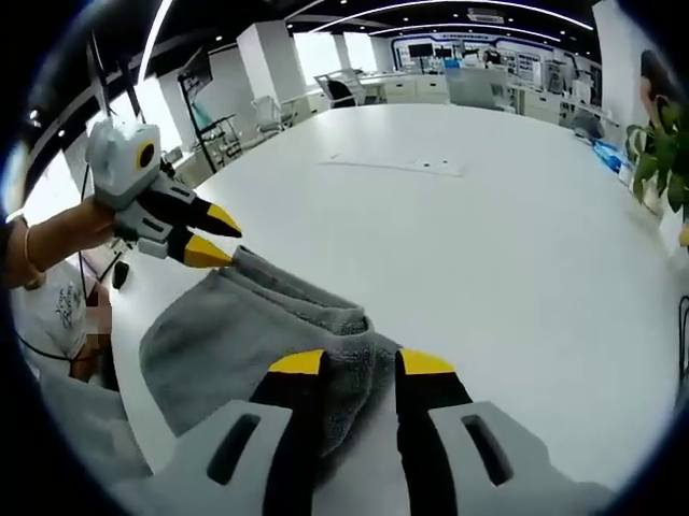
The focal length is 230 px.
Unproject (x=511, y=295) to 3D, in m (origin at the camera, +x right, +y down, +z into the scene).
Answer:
(0.137, 0.039, 0.164)

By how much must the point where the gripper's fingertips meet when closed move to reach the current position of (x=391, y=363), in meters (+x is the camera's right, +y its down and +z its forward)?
(0.014, 0.025, 0.018)

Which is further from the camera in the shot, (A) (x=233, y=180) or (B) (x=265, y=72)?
(B) (x=265, y=72)

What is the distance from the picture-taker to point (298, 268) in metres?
0.241

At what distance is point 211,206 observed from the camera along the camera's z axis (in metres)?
0.209

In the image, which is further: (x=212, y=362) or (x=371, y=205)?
(x=371, y=205)

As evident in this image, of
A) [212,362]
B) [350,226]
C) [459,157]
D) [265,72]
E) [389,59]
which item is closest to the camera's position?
[212,362]

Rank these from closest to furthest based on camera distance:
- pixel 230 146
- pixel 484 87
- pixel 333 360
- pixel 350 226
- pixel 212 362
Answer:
pixel 333 360, pixel 212 362, pixel 350 226, pixel 484 87, pixel 230 146

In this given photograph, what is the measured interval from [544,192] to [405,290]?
0.894 ft

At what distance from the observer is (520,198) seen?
9.76 inches

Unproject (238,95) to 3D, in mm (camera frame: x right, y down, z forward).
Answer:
(-2428, -3234, 3402)

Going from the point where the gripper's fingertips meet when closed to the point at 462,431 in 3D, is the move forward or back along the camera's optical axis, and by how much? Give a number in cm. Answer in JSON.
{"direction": "back", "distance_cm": 8.3}

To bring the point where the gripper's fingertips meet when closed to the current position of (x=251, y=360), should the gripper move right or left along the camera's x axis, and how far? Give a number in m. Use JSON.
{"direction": "left", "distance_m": 0.085}

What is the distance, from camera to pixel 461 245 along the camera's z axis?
8.50 inches

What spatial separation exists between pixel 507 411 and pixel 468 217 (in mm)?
208

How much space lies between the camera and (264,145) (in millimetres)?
729

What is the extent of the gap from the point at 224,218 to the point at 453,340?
0.808 feet

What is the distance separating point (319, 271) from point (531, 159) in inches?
17.26

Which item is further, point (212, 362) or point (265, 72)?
point (265, 72)

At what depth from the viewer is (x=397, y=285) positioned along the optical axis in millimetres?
201

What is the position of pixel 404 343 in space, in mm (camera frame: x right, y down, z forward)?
(37, 71, 162)

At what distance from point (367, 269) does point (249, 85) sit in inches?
209.76

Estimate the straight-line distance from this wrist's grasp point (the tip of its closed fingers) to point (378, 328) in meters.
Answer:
0.048

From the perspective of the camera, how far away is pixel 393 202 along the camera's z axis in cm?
29.0

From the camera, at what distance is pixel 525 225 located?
214 millimetres

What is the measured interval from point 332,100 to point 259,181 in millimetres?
2097

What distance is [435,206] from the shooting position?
26.7 centimetres
